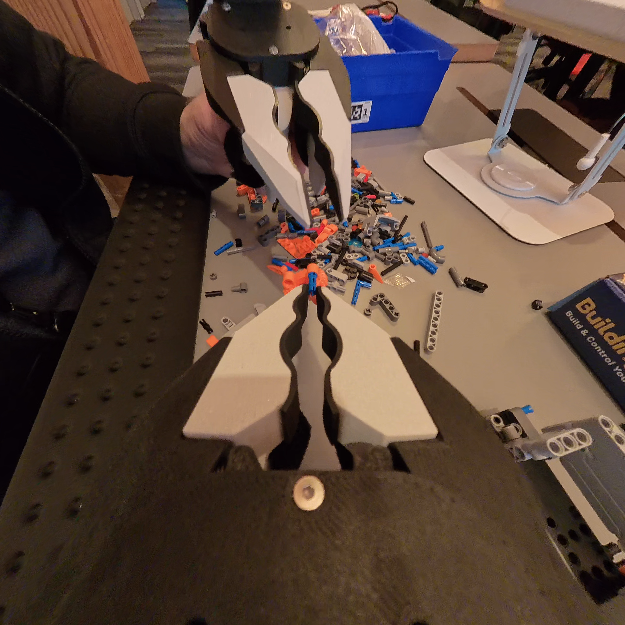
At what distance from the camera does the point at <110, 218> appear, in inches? approximately 12.5 inches
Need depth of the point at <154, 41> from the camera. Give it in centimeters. approximately 312.3 centimeters
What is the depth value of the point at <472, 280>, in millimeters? approximately 271 millimeters
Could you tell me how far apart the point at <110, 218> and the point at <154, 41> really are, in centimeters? approximately 449.9 centimeters
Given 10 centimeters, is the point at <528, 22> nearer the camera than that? no
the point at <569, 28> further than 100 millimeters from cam yes
